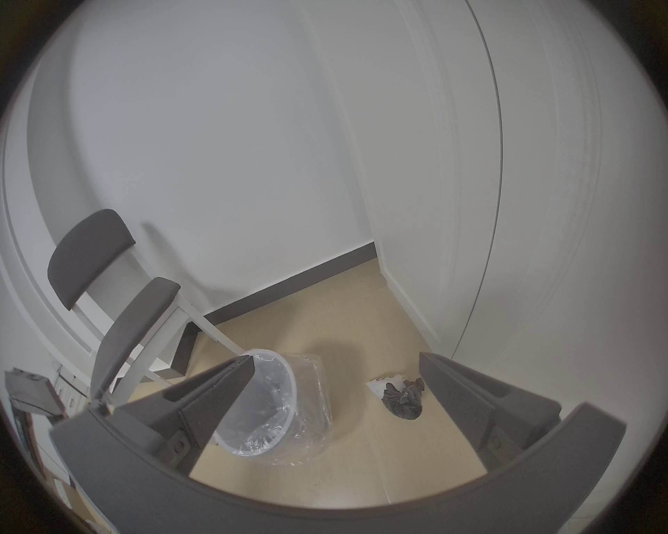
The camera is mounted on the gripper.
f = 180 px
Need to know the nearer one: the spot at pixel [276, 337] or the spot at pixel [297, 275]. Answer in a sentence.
The spot at pixel [276, 337] sits closer.
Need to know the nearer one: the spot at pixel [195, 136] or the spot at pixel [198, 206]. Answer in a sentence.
The spot at pixel [195, 136] sits closer.
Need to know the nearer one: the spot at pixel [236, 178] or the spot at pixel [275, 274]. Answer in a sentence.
The spot at pixel [236, 178] sits closer.
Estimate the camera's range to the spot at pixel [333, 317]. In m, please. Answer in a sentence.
It's roughly 0.685m from the lens.
